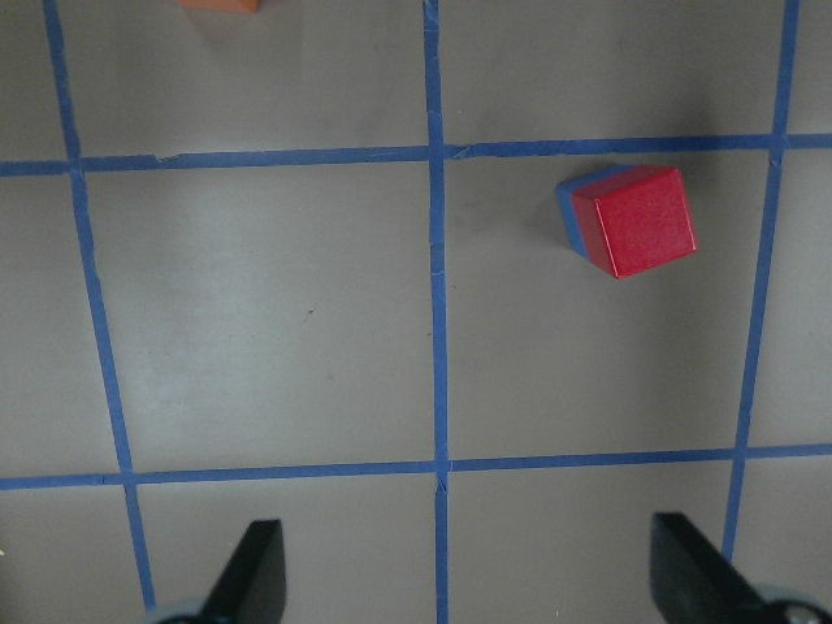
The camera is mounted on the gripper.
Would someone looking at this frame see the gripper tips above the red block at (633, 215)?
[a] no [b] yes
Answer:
a
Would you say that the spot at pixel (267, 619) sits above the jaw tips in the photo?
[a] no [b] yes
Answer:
a
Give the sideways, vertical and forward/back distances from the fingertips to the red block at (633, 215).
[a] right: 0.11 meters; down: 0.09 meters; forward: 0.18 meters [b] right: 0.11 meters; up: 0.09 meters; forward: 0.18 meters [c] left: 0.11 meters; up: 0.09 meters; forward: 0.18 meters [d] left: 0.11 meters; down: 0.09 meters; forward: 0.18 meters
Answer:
b
